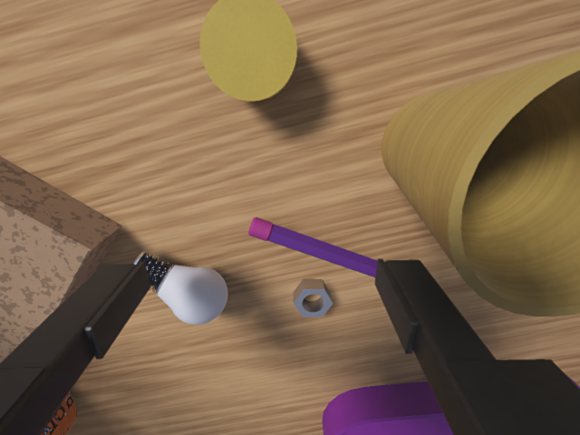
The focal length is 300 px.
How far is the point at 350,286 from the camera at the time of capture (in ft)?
0.584

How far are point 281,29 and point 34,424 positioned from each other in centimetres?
12.5

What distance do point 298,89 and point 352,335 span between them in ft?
0.487

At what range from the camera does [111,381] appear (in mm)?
204

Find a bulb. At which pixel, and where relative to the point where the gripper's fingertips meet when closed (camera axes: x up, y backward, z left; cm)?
[187, 289], offset (-1.4, -3.4, 4.0)

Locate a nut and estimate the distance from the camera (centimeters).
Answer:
(312, 305), 17.7 centimeters

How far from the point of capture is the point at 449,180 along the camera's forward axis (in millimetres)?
70

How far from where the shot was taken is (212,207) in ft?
0.519

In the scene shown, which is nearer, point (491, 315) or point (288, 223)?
point (288, 223)

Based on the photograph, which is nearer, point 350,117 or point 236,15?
point 236,15

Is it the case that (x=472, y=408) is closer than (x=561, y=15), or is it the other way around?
(x=472, y=408)

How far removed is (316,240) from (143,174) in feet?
0.308

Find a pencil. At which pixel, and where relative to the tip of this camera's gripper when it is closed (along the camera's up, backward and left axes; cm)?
[312,246], offset (0.6, -4.3, -2.2)

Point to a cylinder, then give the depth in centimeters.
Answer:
[248,48], 10.4 centimeters

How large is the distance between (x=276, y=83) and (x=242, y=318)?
136mm

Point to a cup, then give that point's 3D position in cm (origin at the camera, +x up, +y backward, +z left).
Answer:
(506, 185), at (1.3, -12.3, -8.8)

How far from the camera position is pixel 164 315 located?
184mm

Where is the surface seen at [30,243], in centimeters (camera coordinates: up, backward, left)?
(-1.1, -13.2, 11.3)

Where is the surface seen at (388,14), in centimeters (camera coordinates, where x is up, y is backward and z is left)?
(8.5, -12.7, -4.1)

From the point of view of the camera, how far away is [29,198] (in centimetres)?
13.6

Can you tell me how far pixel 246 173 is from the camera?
0.152m

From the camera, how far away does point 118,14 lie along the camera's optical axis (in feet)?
0.412
